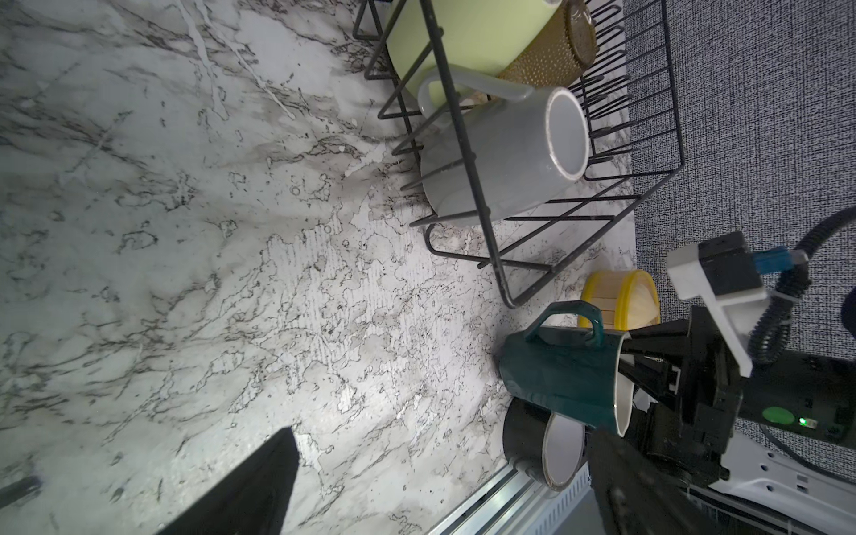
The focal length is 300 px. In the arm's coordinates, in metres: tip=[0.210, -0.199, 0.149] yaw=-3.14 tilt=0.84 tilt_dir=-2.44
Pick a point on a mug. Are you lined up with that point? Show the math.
Mug: pixel (557, 363)
Going straight down, the gripper lands at: (299, 361)
Gap right in the image ≈ 0.203 m
Gap up in the image ≈ -0.018 m
Image right, in the arm's axes = (cos(yaw), sin(yaw)) = (cos(-3.14), sin(-3.14)) = (-1.000, -0.002)
Image up, in the arm's axes = (-sin(yaw), cos(yaw)) = (0.002, -1.000)
Move = gap right × image right + gap up × image up = 0.203 × (-1.000, -0.002) + (-0.018) × (0.002, -1.000) = (-0.203, 0.018) m
New position = tip + move = (0.210, -0.199) + (-0.203, 0.018) = (0.007, -0.181) m
Distance to move = √((-0.203)² + 0.018²) = 0.204 m
Lined up (within 0.02 m)? 0.204 ≥ 0.02, so no
